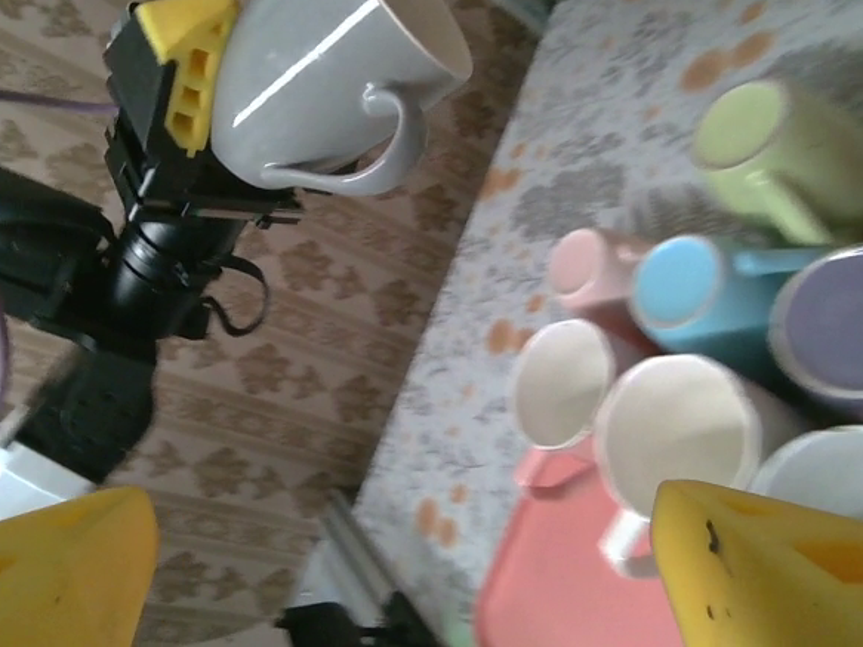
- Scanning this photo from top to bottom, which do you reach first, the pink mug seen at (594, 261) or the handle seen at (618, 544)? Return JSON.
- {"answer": "the pink mug"}
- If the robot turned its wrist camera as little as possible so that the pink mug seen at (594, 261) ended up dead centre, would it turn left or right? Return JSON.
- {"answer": "right"}
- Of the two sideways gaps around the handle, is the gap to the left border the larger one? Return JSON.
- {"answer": "yes"}
